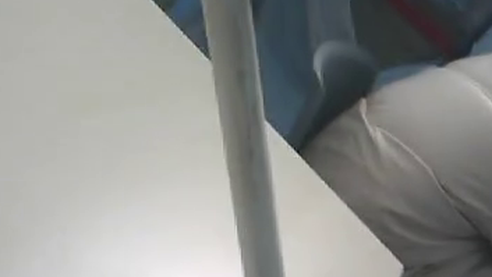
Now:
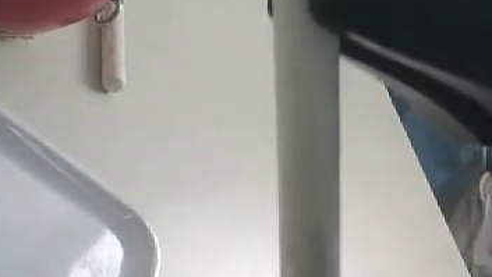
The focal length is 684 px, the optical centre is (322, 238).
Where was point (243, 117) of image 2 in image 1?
[33, 140]
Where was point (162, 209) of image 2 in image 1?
out of view
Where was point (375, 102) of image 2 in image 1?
[190, 67]
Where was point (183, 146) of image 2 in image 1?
out of view
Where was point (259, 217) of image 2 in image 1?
[84, 237]
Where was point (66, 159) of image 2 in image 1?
out of view
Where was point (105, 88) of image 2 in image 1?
out of view
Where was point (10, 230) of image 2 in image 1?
out of view
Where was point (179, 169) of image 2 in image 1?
out of view
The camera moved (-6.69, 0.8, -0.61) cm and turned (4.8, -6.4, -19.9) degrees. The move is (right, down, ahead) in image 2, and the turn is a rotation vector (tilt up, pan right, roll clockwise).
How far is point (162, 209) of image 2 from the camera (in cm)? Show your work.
Match in image 1: out of view, so can't triangulate
Depth by eye: about 43.4 cm
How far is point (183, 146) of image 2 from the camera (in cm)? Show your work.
Match in image 1: out of view, so can't triangulate
Depth by eye: about 48.1 cm
